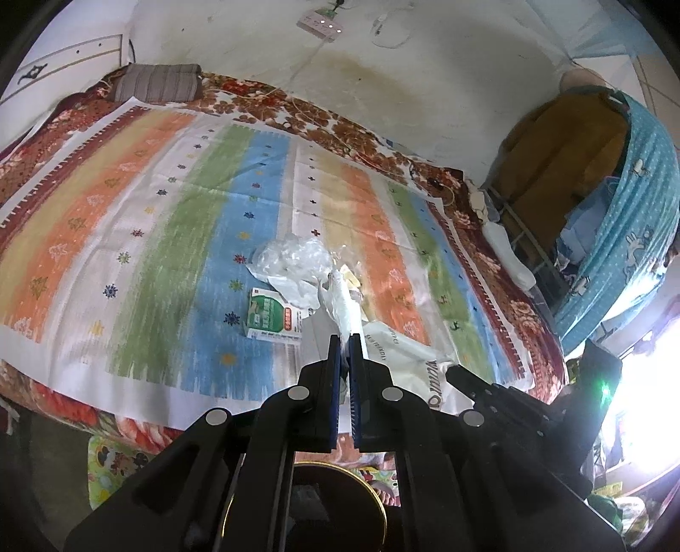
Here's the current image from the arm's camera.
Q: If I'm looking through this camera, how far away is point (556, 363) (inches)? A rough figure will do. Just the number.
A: 26
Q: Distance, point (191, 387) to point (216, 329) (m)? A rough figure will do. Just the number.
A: 0.09
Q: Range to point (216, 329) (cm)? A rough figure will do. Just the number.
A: 31
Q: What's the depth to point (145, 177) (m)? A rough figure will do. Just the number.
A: 0.39
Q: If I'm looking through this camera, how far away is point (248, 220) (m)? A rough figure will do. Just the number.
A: 0.47
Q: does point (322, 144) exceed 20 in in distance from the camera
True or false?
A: true
